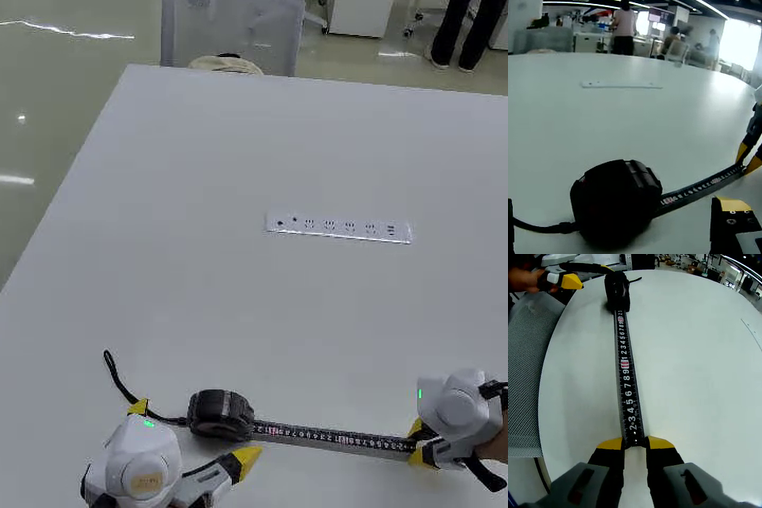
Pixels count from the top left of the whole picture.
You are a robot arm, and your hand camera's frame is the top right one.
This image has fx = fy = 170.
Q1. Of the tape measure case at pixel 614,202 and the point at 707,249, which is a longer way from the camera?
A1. The point at 707,249 lies farther out.

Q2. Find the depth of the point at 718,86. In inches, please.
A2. About 36.0 in from the camera.

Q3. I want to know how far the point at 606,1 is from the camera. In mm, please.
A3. The camera is 4866 mm from the point at 606,1.

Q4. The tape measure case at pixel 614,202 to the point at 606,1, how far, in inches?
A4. Looks like 263.7 in.

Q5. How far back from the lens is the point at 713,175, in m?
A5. 0.253 m.

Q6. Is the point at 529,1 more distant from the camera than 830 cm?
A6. no

